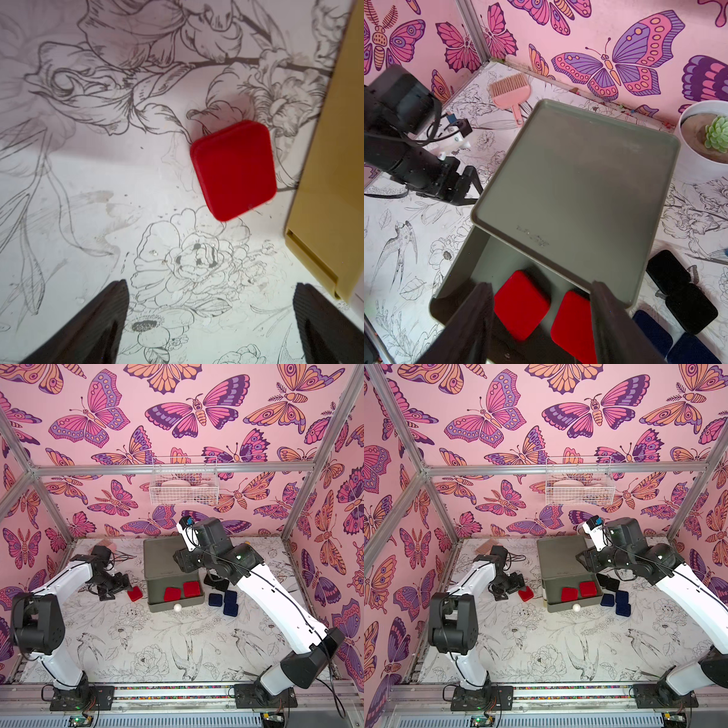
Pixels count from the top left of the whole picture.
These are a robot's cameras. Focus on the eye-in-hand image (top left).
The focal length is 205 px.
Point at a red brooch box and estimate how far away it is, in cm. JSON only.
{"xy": [233, 170], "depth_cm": 13.8}
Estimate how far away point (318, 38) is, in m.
0.145
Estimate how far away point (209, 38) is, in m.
0.124
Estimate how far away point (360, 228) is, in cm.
13.6
